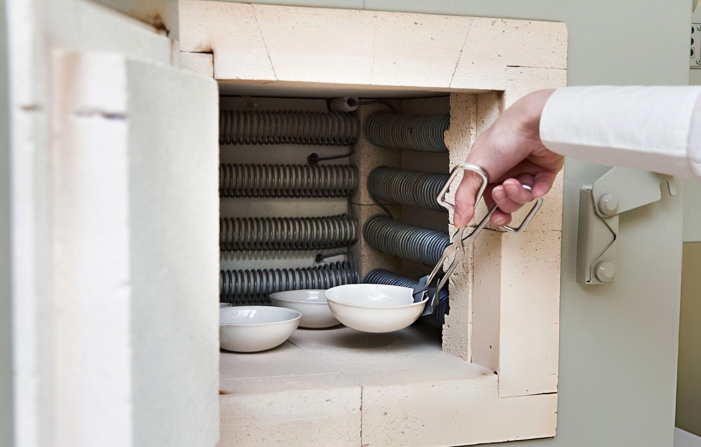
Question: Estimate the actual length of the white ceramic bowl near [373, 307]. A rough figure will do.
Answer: 0.1 m

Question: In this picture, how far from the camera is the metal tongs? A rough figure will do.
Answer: 1.2 m

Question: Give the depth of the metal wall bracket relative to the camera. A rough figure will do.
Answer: 1.2 m

